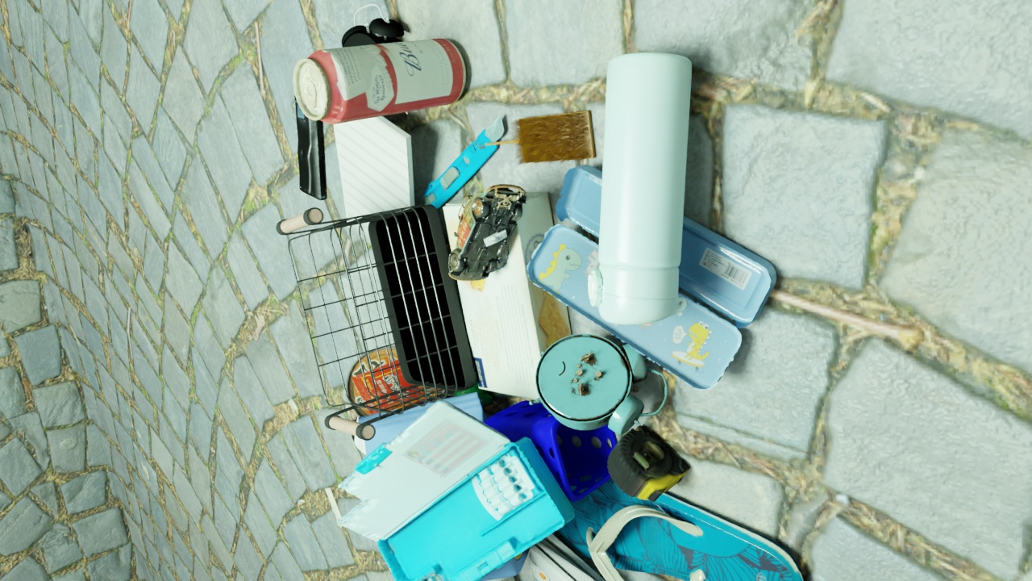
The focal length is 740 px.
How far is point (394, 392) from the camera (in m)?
0.901
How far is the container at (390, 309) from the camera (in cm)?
81.7
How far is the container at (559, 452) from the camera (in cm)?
77.6
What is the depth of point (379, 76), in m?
0.685
